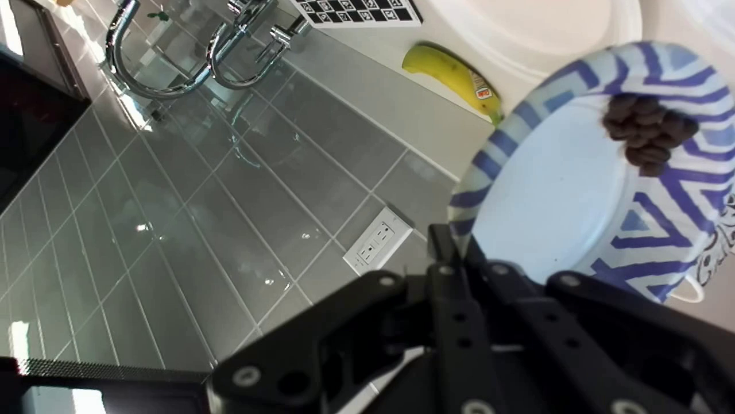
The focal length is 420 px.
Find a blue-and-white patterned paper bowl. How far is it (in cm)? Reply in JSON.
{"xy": [674, 213], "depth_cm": 18.2}
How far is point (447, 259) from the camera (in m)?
0.14
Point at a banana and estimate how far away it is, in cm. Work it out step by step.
Position in the image: (427, 61)
Edges: (409, 51), (500, 107)
Size in pixels = √((500 - 409)² + (107 - 51)²) = 107 px
Real size ≈ 14.9 cm
Distance = focal length × real size / size in pixels = 420 × 14.9 / 107 = 58.5 cm
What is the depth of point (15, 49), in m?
1.67
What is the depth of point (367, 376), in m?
0.11
